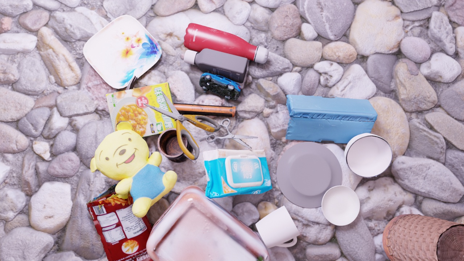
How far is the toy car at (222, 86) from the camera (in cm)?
93.1
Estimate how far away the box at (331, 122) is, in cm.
92.4
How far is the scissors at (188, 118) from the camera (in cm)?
83.0
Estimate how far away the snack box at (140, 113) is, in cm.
88.9
